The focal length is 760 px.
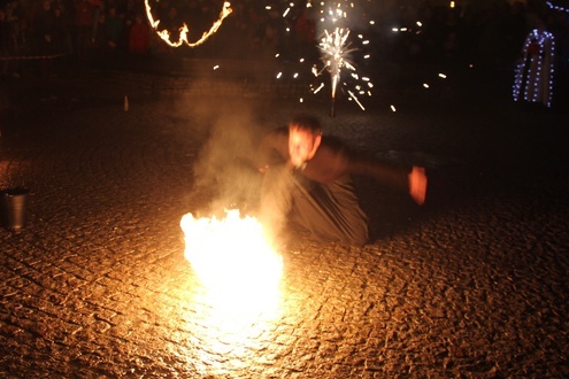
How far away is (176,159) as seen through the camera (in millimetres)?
10916

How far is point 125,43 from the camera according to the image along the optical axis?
847 inches

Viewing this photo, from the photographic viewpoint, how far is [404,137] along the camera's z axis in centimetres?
1365

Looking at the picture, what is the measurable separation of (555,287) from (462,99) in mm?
13214

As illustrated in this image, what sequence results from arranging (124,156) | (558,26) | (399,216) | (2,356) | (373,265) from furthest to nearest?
(558,26) → (124,156) → (399,216) → (373,265) → (2,356)

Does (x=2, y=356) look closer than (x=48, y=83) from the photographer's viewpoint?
Yes

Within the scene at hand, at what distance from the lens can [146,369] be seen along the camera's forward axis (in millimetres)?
4801

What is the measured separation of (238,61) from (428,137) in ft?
27.5

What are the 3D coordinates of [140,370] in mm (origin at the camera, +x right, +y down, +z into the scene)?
(-913, 1149, 4787)

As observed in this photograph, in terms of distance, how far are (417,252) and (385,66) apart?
14.2 m

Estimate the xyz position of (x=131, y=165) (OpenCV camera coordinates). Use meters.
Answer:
(-2.12, -0.33, 10.35)

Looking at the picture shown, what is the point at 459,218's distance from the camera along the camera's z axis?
8572 mm

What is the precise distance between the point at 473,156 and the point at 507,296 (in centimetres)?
610

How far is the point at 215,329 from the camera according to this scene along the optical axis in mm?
5411

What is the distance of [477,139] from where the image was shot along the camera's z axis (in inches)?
541

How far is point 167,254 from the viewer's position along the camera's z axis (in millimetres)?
6889

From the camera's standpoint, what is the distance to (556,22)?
57.8 feet

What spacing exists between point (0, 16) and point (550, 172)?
12.0 metres

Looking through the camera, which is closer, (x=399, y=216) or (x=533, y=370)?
(x=533, y=370)

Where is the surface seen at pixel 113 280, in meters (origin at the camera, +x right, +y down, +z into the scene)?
(-1.42, 0.76, 6.21)

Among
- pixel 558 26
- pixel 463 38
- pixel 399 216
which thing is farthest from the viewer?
pixel 463 38

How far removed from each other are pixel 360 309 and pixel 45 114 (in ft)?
34.6
